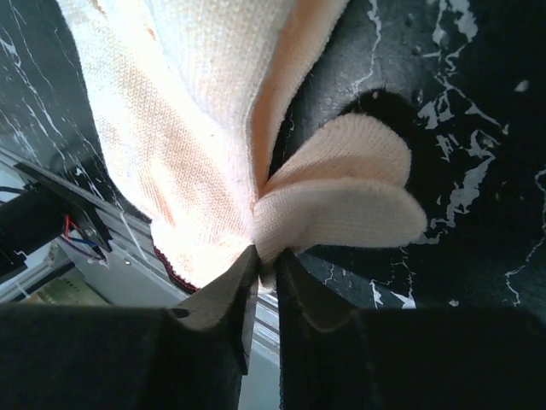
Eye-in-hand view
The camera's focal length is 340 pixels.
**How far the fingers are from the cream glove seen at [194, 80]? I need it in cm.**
8.3 centimetres

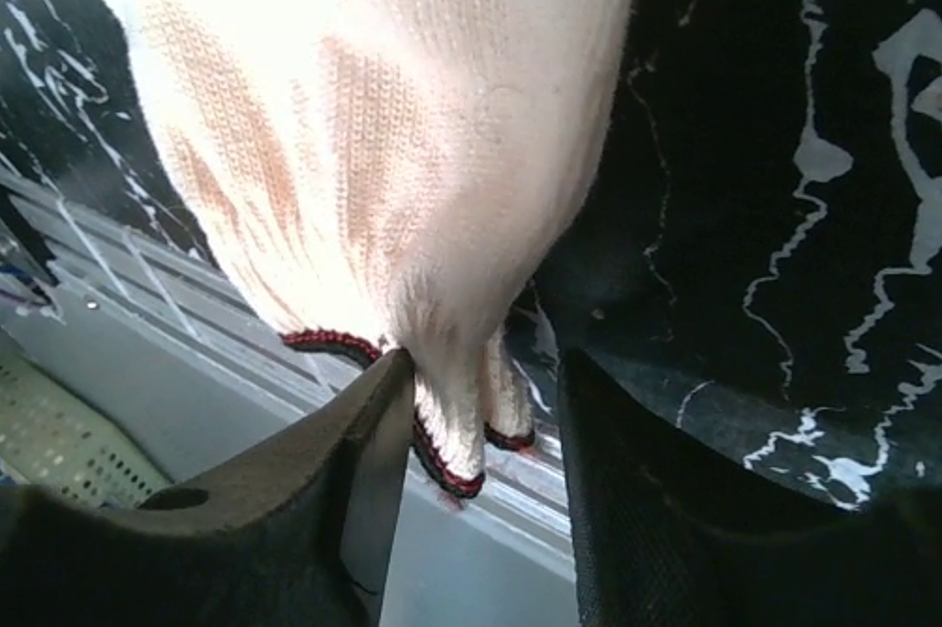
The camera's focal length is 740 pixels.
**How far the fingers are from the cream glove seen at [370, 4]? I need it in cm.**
7.6 centimetres

